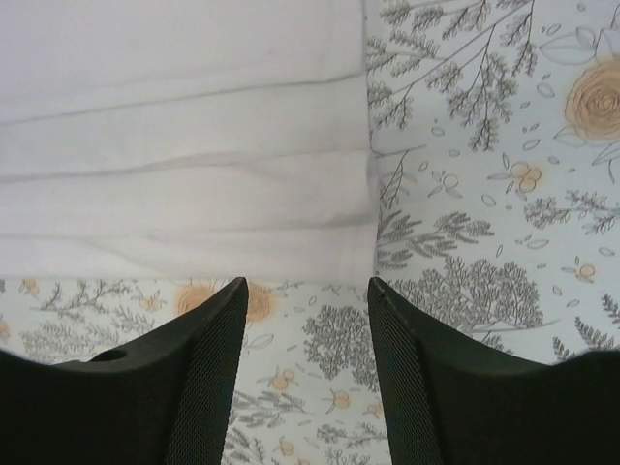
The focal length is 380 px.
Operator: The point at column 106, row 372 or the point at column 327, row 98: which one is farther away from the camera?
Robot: the point at column 327, row 98
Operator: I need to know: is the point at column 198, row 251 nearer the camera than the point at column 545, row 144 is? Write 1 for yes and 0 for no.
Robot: 0
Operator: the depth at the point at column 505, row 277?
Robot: 9.0 inches
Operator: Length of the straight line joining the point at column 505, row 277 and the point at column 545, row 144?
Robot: 3.1 inches
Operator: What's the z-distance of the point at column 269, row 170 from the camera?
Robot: 9.4 inches
